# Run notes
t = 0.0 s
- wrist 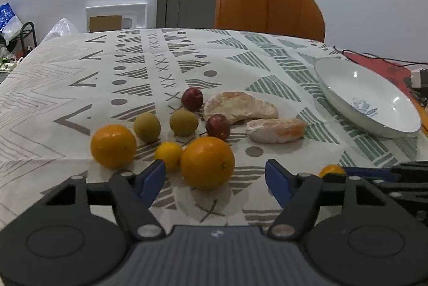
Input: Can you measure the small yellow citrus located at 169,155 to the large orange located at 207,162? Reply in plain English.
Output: In the real scene, the small yellow citrus located at 169,155 and the large orange located at 207,162 are separated by 3.4 centimetres, point to point.
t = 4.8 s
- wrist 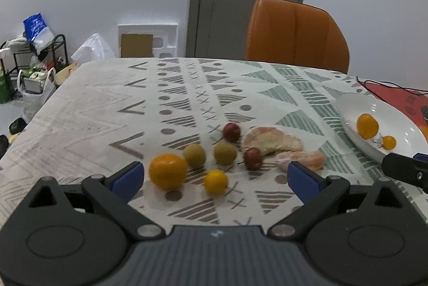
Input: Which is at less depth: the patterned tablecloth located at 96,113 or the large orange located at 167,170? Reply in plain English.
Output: For the patterned tablecloth located at 96,113 versus the large orange located at 167,170, closer to the camera is the large orange.
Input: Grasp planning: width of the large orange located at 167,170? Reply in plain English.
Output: For the large orange located at 167,170, the width is 3.8 centimetres.
